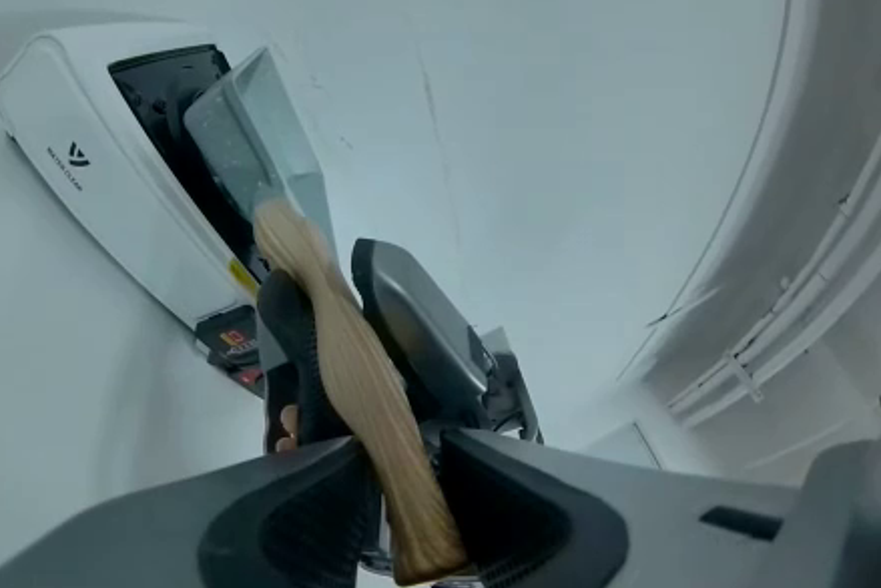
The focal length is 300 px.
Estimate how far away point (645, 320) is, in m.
1.243
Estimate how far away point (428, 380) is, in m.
0.105
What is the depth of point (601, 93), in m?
0.431
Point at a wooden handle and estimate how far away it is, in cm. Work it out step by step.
Position in the image: (362, 380)
Endpoints: (331, 398), (396, 372)
Apparent span = √((396 − 331)² + (398 − 372)²) = 70 px
Actual span ≈ 2.2 cm
Distance from the camera = focal length × actual span / apparent span = 300 × 2.2 / 70 = 9.4 cm
